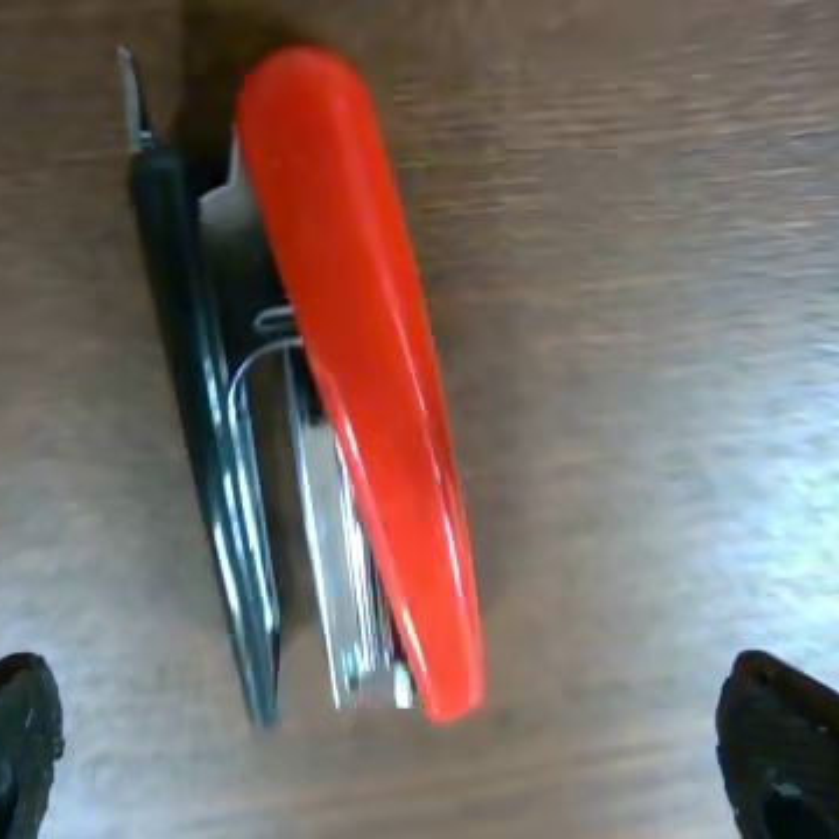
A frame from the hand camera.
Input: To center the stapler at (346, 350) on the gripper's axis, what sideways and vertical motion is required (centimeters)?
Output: left by 0.5 cm / up by 3.9 cm
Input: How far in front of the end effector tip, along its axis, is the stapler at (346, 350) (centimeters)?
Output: about 1.7 cm
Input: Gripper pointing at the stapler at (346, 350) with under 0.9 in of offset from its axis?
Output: no
